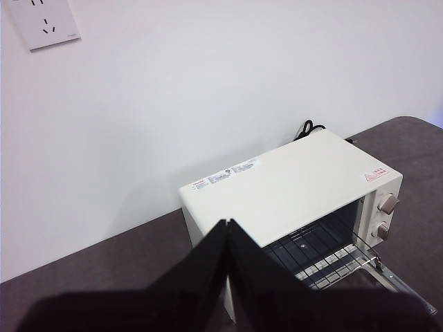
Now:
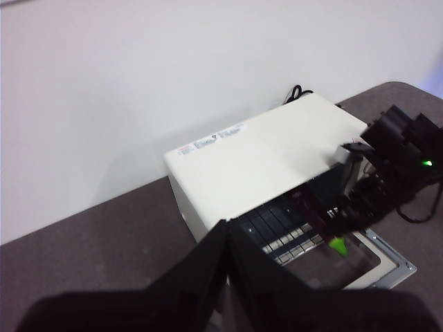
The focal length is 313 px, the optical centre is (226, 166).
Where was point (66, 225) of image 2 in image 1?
[79, 257]
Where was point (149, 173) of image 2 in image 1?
[162, 206]
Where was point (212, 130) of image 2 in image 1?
[225, 165]
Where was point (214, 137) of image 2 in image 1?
[227, 172]
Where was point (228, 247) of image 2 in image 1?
on the gripper
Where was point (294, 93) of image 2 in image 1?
[305, 128]
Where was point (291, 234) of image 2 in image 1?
[306, 270]
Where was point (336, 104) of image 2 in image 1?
[346, 139]
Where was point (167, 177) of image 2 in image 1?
[180, 210]
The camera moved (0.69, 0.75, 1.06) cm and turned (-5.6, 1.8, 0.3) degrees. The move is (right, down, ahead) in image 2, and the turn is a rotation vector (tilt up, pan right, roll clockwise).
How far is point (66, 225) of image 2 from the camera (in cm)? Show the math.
Match in image 1: (79, 257)
Lens distortion: small
With the camera's turn undone = (79, 257) rotated by (5.6, -1.8, -0.3) degrees = (71, 227)
Parallax in x = 71 - 66 = 5 px, too small to triangulate
Depth by eye ≈ 77.2 cm
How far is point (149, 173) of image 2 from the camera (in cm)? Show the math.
Match in image 1: (162, 206)
Lens distortion: small
With the camera's turn undone = (162, 206) rotated by (5.6, -1.8, -0.3) degrees = (152, 176)
Parallax in x = 152 - 149 = 3 px, too small to triangulate
Depth by eye ≈ 83.1 cm
